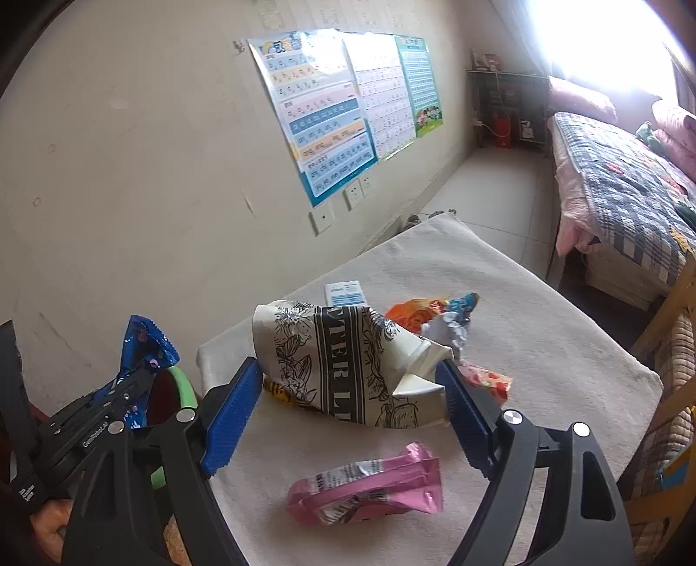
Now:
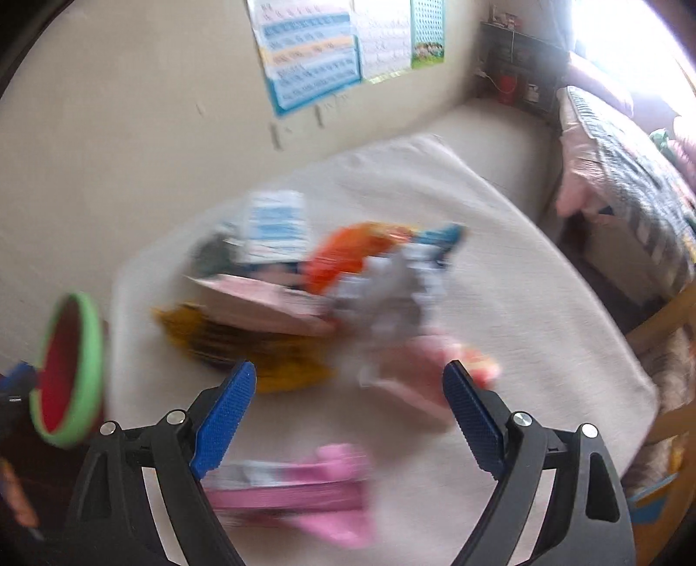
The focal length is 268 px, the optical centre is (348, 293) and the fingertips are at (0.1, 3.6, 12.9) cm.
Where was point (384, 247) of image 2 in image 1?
[429, 316]
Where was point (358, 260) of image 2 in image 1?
[410, 326]
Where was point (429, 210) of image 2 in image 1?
[454, 281]
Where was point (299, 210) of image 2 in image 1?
[360, 295]
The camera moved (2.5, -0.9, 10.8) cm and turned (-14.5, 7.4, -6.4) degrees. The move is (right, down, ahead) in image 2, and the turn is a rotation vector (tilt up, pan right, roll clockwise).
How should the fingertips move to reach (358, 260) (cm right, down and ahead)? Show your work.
Match in image 1: (410, 326)
Lens distortion: too large to triangulate
Estimated depth ≈ 21.4 cm
Right of the camera = (x − centre x) × depth / focal length = (358 − 348) × 21.4 / 268 = 0.8 cm
Down from the camera = (y − centre y) × depth / focal length = (260 − 293) × 21.4 / 268 = -2.6 cm
From the fingertips = (right, down, depth) − fingertips = (0.8, -2.6, 21.4) − (0.1, 3.6, 12.9) = (0.7, -6.2, 8.5) cm
Between the fingers? no
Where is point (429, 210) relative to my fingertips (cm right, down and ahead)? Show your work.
Match in image 1: (454, 281)
Lens distortion: too large to triangulate
Estimated depth ≈ 28.8 cm
Right of the camera ≈ 9.3 cm
Down from the camera ≈ -9.5 cm
From the fingertips = (right, down, depth) − fingertips = (9.3, -9.5, 28.8) − (0.1, 3.6, 12.9) = (9.2, -13.1, 15.9) cm
Between the fingers? no
